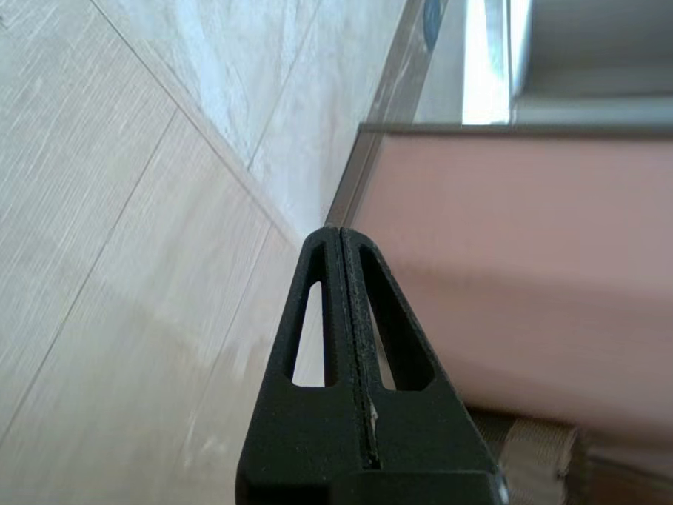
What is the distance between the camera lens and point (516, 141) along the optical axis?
0.601 m

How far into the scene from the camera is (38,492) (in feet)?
0.887

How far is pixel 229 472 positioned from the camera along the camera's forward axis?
0.482 metres

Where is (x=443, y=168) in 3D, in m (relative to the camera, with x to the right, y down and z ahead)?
(0.133, -0.105, 0.618)

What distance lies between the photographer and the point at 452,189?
60.5cm

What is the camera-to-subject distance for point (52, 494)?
0.916 ft

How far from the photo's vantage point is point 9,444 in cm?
25.5

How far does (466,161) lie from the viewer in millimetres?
609

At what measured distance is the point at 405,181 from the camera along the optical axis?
0.627 m

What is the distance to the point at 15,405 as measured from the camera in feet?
0.866
